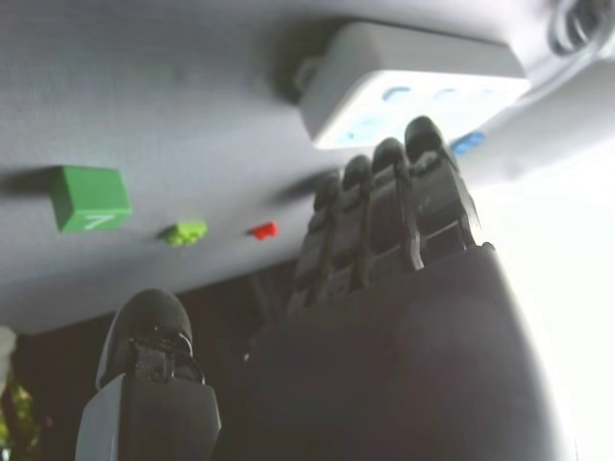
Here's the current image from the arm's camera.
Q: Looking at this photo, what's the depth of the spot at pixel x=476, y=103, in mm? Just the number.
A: 235
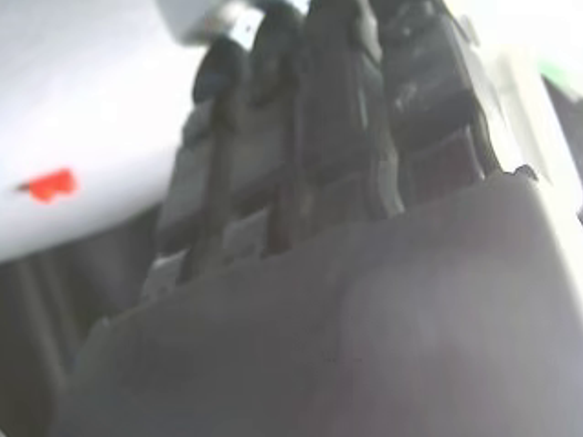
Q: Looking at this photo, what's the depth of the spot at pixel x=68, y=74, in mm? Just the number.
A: 263
